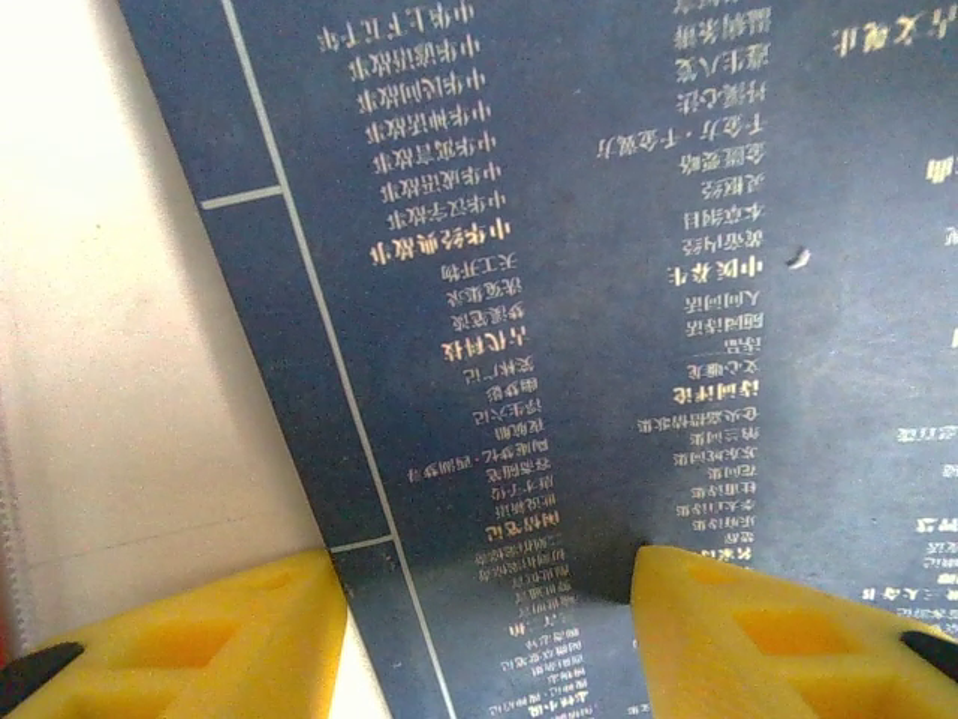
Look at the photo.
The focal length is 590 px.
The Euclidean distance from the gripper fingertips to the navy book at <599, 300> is 0.05 meters.
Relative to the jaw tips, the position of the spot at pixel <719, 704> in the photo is lower.
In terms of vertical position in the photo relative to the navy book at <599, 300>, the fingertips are further down.
